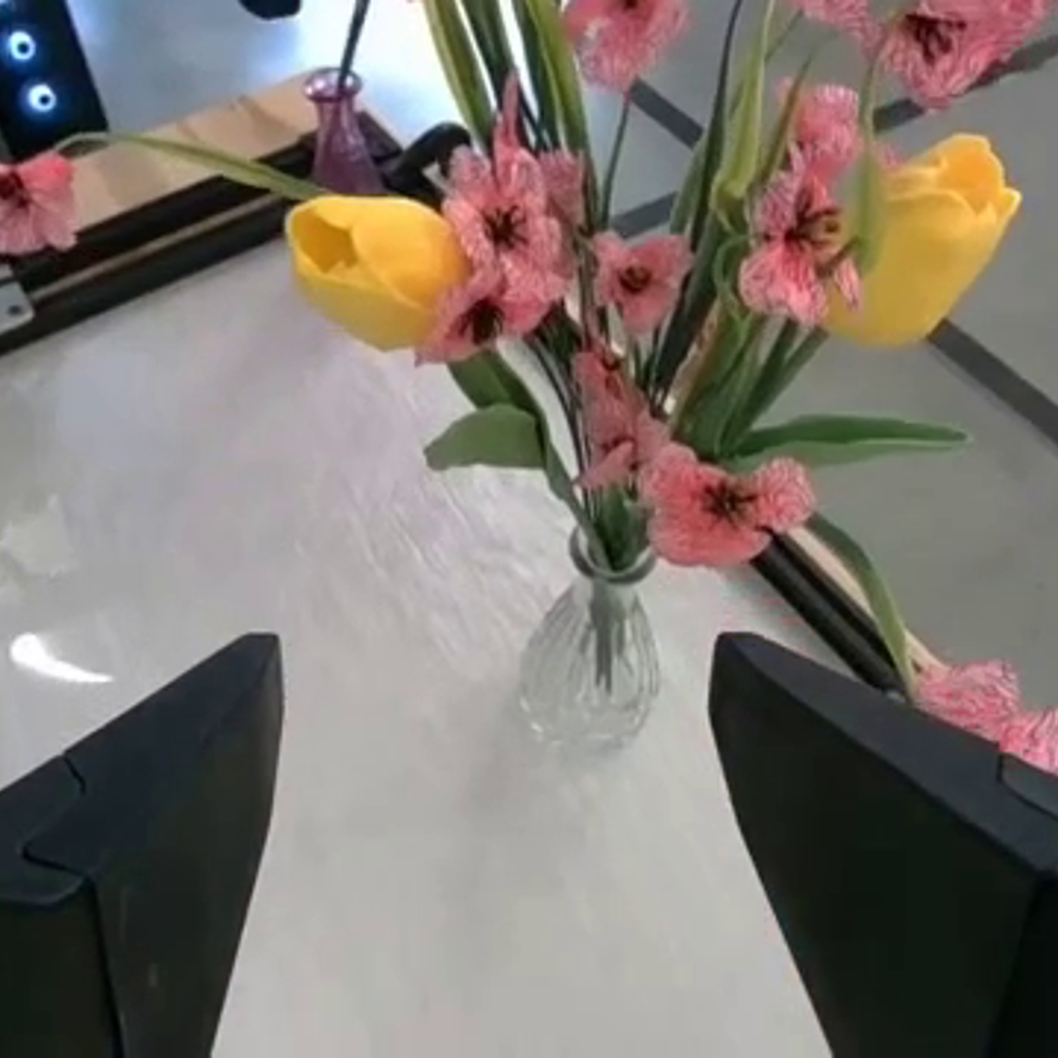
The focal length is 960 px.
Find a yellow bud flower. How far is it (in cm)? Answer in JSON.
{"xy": [380, 263], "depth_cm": 19.5}
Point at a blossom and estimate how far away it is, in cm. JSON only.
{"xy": [13, 201], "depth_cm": 26.0}
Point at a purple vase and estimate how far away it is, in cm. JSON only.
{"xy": [360, 174], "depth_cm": 62.3}
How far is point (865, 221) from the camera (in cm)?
16.7
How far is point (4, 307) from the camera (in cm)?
65.5
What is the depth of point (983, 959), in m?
0.07
